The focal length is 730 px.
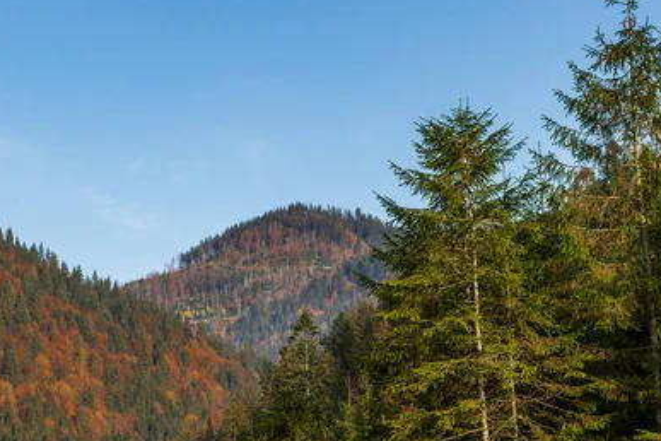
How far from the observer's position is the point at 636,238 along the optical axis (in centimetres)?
1552

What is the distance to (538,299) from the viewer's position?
48.5 ft

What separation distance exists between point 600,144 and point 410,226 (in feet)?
14.1

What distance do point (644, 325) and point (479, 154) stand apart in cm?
498

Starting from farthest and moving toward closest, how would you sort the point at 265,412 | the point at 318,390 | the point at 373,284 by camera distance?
the point at 318,390 > the point at 265,412 > the point at 373,284

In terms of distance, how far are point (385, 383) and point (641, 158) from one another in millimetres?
6929

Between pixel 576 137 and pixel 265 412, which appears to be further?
pixel 265 412

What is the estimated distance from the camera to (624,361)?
48.7 ft

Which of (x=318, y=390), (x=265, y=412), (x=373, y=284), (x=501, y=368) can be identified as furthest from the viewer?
(x=318, y=390)

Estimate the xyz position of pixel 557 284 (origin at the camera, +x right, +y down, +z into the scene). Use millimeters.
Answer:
(4791, 1376, 15888)

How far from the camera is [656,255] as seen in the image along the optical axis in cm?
1536

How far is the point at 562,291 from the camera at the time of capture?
52.1 feet

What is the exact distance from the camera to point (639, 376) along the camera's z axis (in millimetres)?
14894

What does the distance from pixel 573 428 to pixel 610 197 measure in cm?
469

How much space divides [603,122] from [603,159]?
789mm

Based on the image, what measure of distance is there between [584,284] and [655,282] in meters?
1.24

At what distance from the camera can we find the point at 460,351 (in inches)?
590

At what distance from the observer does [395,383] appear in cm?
1426

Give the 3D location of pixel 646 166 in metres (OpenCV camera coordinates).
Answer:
(6.34, -1.06, 15.41)

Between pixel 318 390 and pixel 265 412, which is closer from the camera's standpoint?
pixel 265 412

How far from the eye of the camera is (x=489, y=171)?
15.4 metres

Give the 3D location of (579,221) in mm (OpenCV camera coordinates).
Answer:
(5003, 39, 15235)
